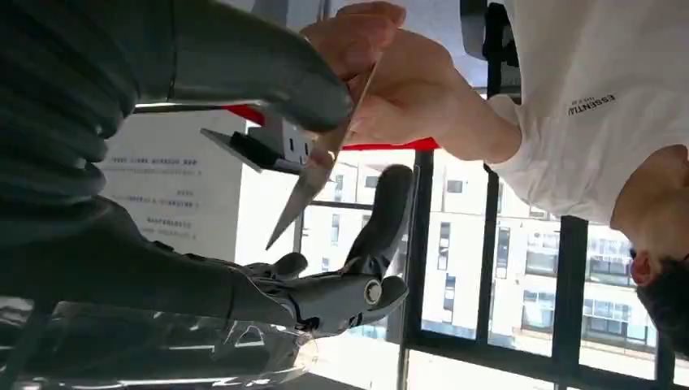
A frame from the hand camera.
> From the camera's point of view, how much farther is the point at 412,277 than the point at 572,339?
about 64 cm
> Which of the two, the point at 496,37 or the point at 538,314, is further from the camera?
the point at 538,314
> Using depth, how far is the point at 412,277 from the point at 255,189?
about 171 cm
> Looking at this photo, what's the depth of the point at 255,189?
about 329 cm
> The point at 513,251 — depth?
about 316 cm
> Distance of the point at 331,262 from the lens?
about 396 cm
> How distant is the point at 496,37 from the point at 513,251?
about 261 cm
